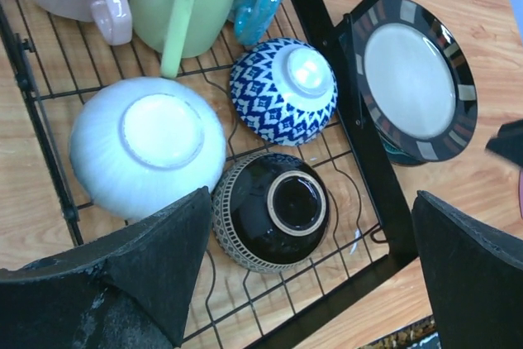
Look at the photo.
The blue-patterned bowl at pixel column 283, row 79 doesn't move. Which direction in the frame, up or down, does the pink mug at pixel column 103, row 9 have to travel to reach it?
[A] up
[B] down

B

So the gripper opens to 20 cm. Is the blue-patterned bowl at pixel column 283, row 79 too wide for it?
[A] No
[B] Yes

A

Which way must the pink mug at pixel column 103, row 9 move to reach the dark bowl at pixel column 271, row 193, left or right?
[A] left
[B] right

B

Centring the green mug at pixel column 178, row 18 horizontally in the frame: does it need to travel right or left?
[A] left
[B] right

B

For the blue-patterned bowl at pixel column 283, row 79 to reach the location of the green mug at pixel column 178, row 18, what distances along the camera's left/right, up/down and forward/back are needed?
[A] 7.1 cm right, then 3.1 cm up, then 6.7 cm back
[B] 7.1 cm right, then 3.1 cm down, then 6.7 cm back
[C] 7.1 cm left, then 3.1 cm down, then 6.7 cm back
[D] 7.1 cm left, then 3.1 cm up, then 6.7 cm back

D

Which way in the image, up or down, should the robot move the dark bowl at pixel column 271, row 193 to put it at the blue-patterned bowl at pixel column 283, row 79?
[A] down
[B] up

B

